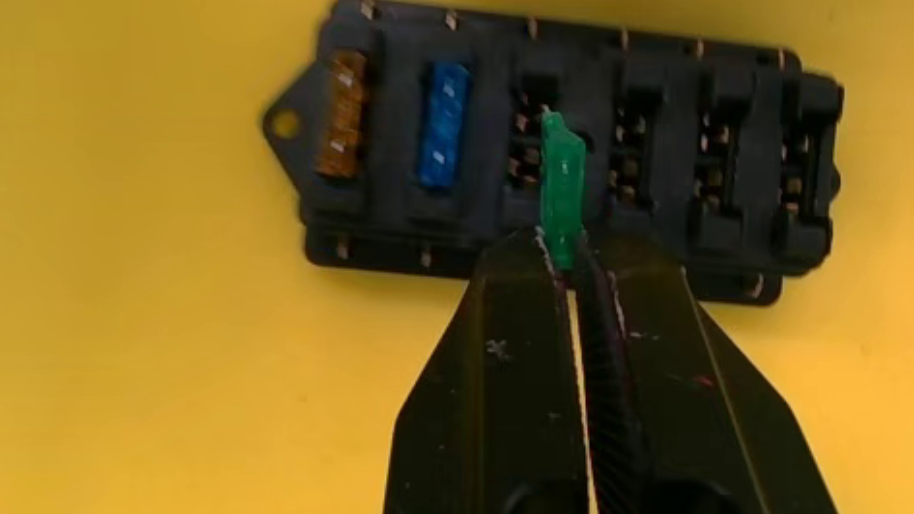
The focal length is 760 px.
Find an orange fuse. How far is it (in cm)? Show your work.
Pixel: (341, 114)
Edges: (335, 179), (352, 50)
Size in pixels = √((352 − 335)² + (179 − 50)²) = 130 px
True size ≈ 2.2 cm
Depth = focal length × true size / size in pixels = 760 × 2.2 / 130 = 12.9 cm
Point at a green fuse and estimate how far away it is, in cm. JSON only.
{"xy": [561, 192], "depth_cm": 10.2}
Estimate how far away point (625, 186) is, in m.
0.135
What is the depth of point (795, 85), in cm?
13.1
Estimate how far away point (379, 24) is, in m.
0.131
